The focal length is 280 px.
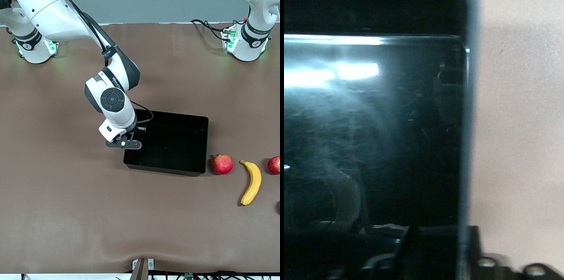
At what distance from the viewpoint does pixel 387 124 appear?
22.8 cm

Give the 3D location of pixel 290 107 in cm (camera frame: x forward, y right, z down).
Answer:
(23.9, -10.6, -2.6)

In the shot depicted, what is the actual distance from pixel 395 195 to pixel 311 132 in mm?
87

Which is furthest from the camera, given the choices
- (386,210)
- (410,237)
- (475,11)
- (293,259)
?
(293,259)

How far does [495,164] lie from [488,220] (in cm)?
4.9

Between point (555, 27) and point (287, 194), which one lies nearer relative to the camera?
point (555, 27)

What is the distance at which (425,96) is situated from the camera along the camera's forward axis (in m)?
0.21

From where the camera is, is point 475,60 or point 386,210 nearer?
point 475,60

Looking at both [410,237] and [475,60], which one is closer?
[410,237]

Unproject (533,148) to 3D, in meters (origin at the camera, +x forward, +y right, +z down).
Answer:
(0.206, 0.084, 0.006)

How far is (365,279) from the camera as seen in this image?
0.11 m

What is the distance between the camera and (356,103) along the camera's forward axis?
227 millimetres

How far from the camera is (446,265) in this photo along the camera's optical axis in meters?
0.24

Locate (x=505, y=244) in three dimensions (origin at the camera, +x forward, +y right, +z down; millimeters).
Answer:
(228, 68, 88)

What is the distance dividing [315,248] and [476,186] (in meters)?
0.16

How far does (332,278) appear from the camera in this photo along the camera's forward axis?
0.11m

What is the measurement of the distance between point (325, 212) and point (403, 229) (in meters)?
0.07

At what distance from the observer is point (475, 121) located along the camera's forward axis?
0.21 m

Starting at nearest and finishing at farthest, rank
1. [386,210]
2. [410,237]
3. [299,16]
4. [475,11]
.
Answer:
[410,237] → [299,16] → [475,11] → [386,210]

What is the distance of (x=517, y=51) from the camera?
19.4cm

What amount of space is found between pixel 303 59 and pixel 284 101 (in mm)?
39

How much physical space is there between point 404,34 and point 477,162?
108 mm

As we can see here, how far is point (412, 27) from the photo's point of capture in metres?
0.18
